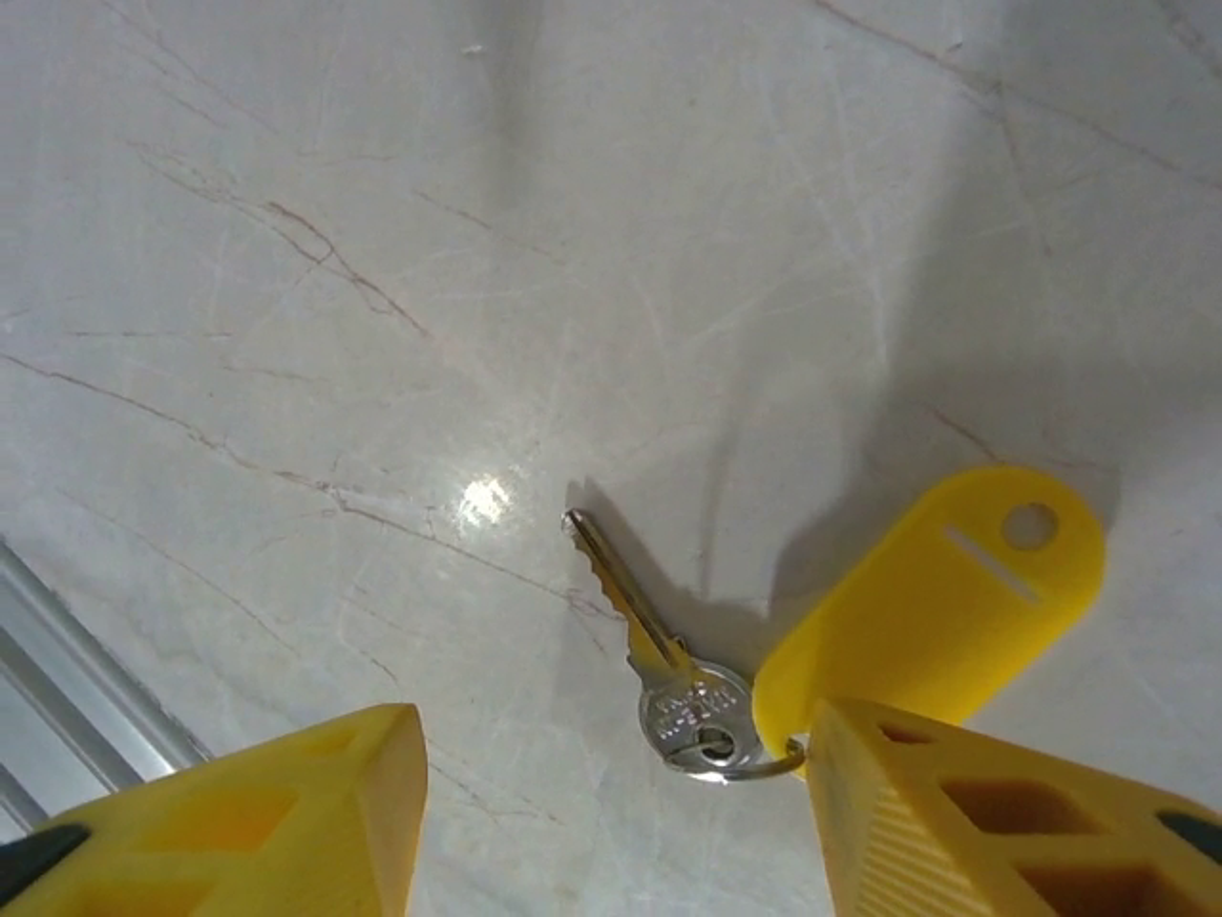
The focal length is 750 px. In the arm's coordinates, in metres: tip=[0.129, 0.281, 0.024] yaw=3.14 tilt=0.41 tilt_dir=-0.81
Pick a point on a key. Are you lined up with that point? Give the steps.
Key: pixel (646, 646)
Spot straight below the gripper: (642, 692)
Error right in the image ≈ 0.001 m
Error up in the image ≈ 0.007 m
Image right, in the arm's axes = (cos(yaw), sin(yaw)) = (cos(3.14), sin(3.14)) = (-1.000, 0.002)
Image up, in the arm's axes = (-sin(yaw), cos(yaw)) = (-0.002, -1.000)
Move = error right × image right + error up × image up = 0.001 × (-1.000, 0.002) + 0.007 × (-0.002, -1.000) = (-0.001, -0.007) m
Goal = tip + move = (0.129, 0.281) + (-0.001, -0.007) = (0.128, 0.274) m
Length of the move = √((-0.001)² + (-0.007)²) = 0.007 m
Lined up (within 0.02 m)? 0.007 < 0.02, so yes
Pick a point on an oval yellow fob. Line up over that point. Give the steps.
Oval yellow fob: pixel (946, 583)
Spot straight below the gripper: (642, 692)
Error right in the image ≈ 0.038 m
Error up in the image ≈ 0.022 m
Image right, in the arm's axes = (cos(yaw), sin(yaw)) = (cos(3.14), sin(3.14)) = (-1.000, 0.002)
Image up, in the arm's axes = (-sin(yaw), cos(yaw)) = (-0.002, -1.000)
Move = error right × image right + error up × image up = 0.038 × (-1.000, 0.002) + 0.022 × (-0.002, -1.000) = (-0.038, -0.022) m
Goal = tip + move = (0.129, 0.281) + (-0.038, -0.022) = (0.091, 0.259) m
Length of the move = √((-0.038)² + (-0.022)²) = 0.044 m
Already lined up (within 0.02 m)? 0.044 ≥ 0.02, so no
